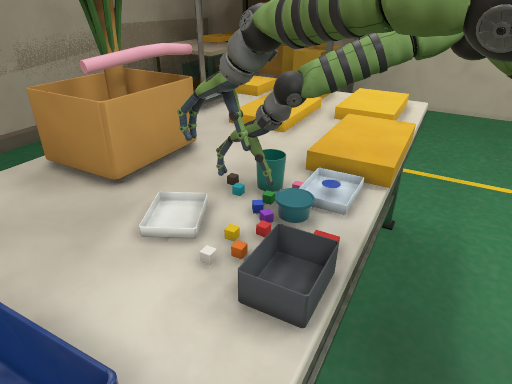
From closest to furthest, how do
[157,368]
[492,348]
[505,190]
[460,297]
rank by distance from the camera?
[157,368], [492,348], [460,297], [505,190]

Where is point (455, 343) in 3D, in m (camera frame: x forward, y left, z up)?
(1.590, -0.867, -0.658)

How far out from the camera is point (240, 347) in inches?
24.18

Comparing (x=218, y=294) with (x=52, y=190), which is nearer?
(x=218, y=294)

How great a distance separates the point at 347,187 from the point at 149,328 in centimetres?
71.9

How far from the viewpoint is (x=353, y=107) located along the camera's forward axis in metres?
1.729

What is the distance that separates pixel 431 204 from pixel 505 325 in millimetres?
1114

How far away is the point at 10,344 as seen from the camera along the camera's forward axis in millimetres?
517

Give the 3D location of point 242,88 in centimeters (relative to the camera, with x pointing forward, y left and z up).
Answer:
(216.7, 8.0, 61.3)

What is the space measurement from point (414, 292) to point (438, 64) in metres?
3.770

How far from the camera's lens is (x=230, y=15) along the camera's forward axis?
564.4 centimetres

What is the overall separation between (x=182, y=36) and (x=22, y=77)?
2.507 metres

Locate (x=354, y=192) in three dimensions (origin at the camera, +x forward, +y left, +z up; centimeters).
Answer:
(104.2, -28.1, -0.1)

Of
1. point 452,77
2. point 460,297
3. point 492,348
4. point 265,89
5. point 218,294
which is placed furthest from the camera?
point 452,77

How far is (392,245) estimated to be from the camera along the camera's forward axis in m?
2.212

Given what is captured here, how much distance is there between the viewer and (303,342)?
625 mm

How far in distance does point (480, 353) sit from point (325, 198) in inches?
43.68

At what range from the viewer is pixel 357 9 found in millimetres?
426

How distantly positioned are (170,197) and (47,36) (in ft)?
11.801

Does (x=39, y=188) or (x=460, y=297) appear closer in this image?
(x=39, y=188)

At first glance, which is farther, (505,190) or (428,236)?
(505,190)

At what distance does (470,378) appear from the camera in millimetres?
1444

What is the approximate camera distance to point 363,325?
1670 mm
